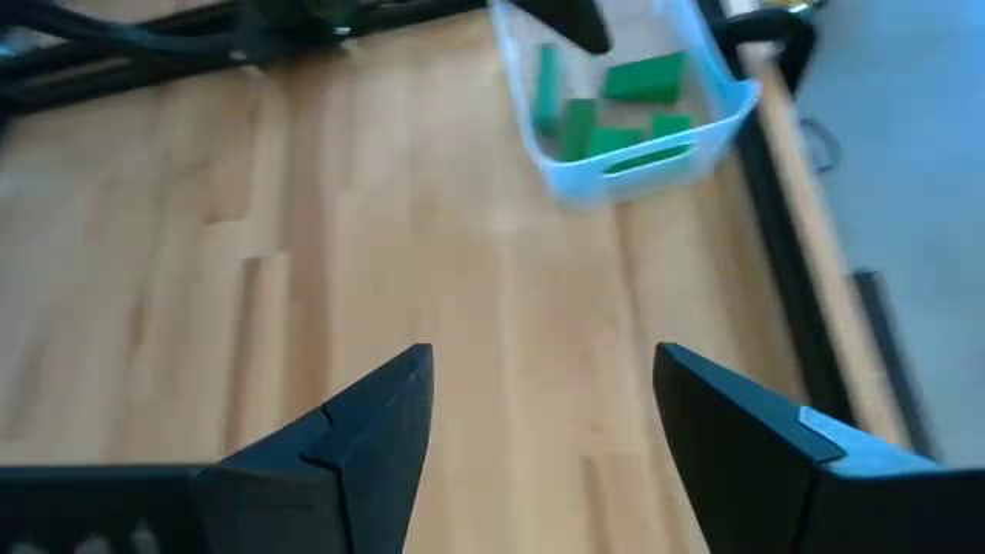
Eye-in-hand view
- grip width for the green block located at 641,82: 3.2 cm
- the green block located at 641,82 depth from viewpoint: 38.9 cm
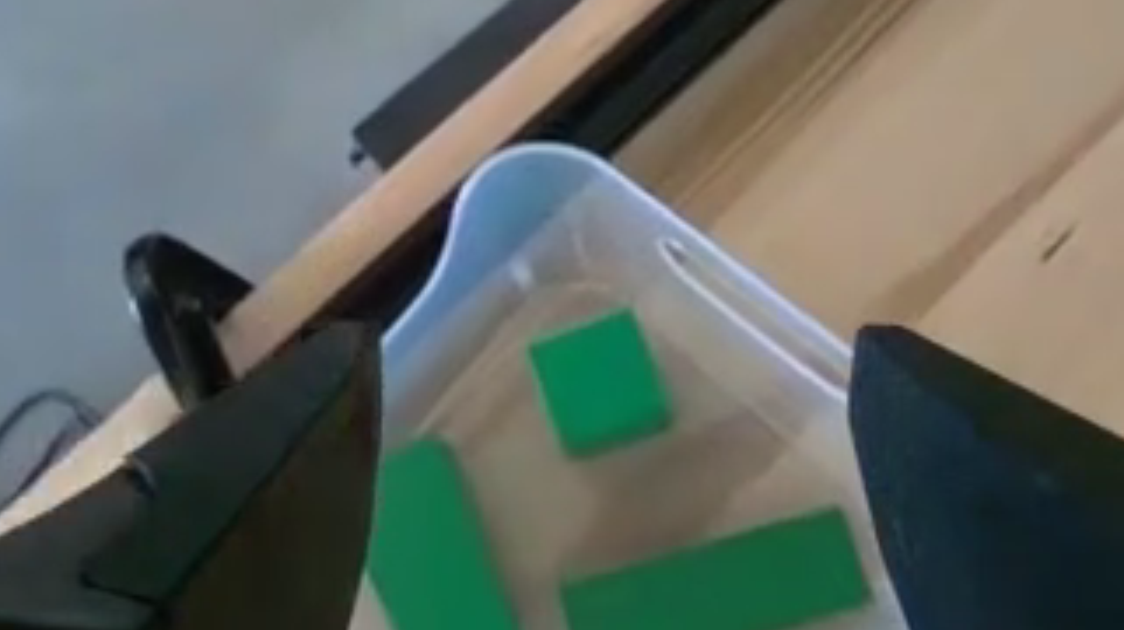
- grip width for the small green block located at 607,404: 3.0 cm
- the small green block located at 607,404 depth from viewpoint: 29.3 cm
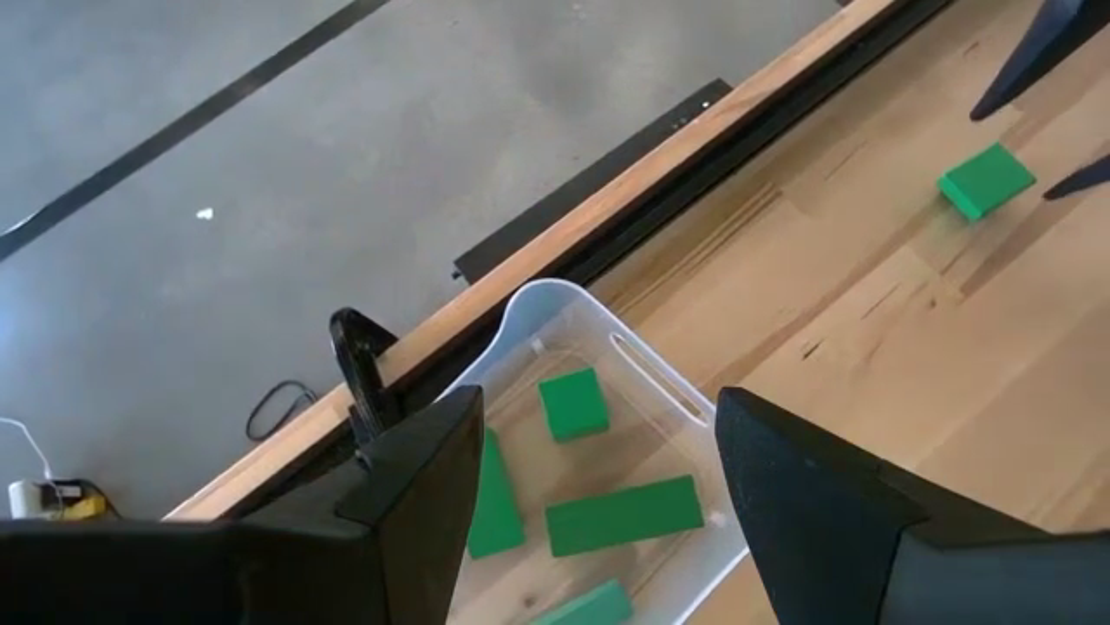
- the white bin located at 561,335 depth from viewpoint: 32.4 cm
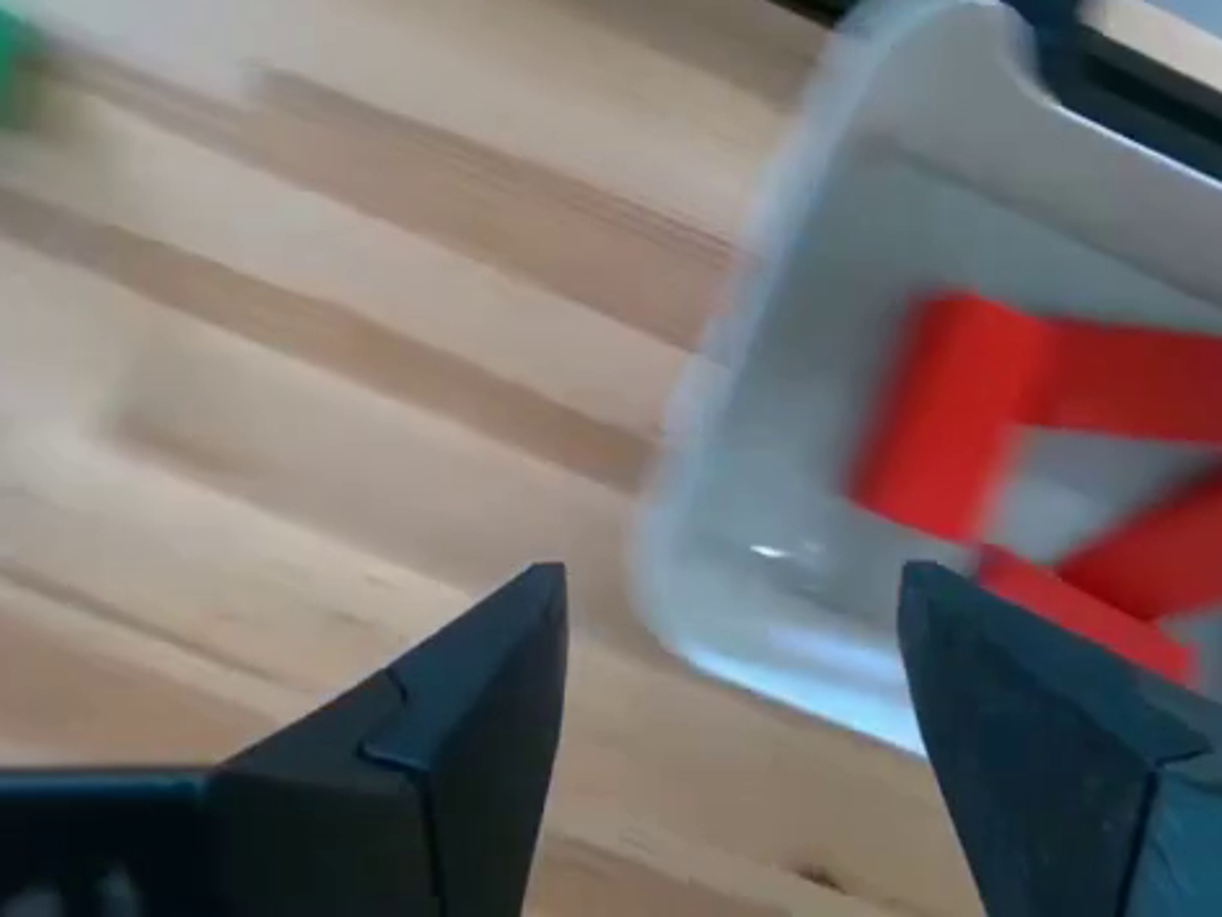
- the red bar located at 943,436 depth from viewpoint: 21.8 cm
